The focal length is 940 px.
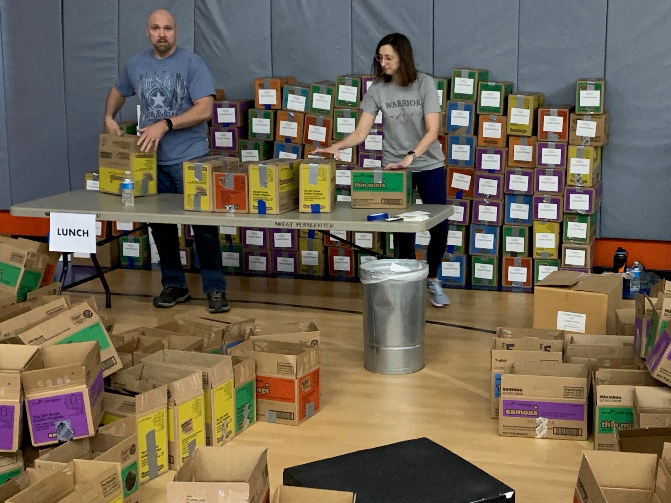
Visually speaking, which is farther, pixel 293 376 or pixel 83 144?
pixel 83 144

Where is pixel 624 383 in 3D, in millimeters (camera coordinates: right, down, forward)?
(1179, 539, 3743)

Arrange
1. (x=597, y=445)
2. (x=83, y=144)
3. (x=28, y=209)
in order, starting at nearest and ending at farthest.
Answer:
1. (x=597, y=445)
2. (x=28, y=209)
3. (x=83, y=144)

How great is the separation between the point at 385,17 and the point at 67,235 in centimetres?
302

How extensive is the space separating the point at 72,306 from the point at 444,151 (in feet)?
10.9

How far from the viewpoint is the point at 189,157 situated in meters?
6.02

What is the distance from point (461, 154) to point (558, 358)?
2.82m

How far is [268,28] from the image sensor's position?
7373 millimetres

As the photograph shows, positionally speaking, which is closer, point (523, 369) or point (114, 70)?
point (523, 369)

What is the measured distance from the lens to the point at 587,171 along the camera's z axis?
6371 mm

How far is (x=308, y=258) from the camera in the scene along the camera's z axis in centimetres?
720

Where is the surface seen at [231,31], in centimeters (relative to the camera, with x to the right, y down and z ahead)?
(-79, -173, 748)

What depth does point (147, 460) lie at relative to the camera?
3.66 m

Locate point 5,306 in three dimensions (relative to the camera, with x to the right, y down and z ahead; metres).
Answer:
(-1.47, 0.24, 4.49)

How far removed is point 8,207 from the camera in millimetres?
8446

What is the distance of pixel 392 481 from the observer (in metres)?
2.92

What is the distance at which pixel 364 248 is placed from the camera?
6799mm

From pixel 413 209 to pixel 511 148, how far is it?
158 centimetres

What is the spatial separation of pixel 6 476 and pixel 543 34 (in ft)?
16.0

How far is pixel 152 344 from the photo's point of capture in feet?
14.4

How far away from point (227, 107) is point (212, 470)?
4.85 meters

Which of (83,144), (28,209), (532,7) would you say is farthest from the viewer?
(83,144)

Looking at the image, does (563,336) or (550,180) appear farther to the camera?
(550,180)
